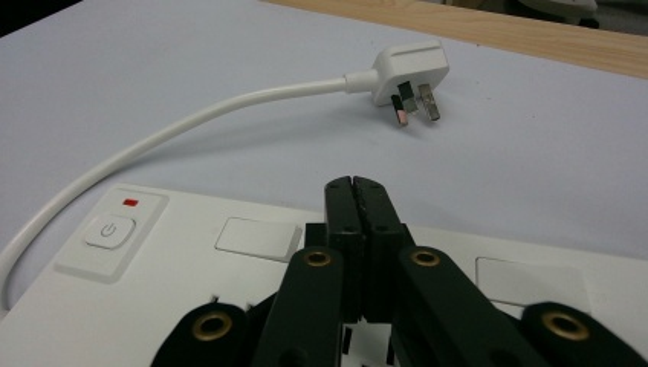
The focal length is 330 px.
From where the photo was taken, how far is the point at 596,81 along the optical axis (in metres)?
0.19

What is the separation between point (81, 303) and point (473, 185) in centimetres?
15.9

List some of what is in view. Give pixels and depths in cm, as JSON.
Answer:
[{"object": "power button", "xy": [112, 230], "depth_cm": 12.5}, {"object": "plug", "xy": [408, 72], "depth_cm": 16.3}, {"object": "strip", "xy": [191, 268], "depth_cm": 11.3}]

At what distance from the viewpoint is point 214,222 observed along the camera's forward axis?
0.12 m

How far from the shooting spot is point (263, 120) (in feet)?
0.65

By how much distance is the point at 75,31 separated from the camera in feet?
1.04

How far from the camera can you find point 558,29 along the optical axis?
0.27m

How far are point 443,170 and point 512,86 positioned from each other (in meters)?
0.08

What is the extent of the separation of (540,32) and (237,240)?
0.945 ft

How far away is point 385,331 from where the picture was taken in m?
0.08

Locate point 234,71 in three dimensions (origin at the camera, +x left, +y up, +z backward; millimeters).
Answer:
(64, 80, -237)

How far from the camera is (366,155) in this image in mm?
171

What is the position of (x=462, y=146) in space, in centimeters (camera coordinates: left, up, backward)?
(-7.0, 1.9, -16.8)

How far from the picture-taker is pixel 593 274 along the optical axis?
97mm

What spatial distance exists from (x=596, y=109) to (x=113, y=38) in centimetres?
36.6

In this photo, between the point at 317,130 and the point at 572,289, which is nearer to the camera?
the point at 572,289

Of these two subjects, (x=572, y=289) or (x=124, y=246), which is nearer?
(x=572, y=289)

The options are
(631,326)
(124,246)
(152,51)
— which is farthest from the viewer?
(152,51)
